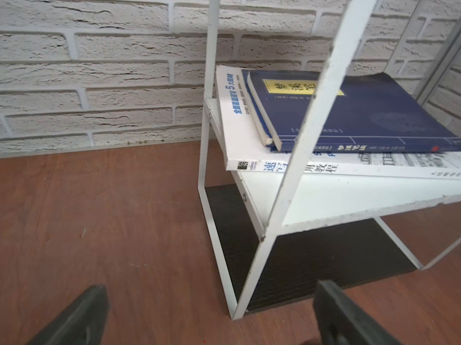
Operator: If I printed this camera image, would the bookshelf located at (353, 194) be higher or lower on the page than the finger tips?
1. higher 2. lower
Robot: 1
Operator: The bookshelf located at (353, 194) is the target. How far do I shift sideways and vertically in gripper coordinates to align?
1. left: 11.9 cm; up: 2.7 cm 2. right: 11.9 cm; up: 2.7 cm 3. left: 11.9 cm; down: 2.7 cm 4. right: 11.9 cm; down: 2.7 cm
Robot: 4
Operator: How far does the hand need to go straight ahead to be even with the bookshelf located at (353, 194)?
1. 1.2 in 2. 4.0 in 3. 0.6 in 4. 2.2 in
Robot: 2
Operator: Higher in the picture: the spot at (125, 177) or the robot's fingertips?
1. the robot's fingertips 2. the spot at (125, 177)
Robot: 2
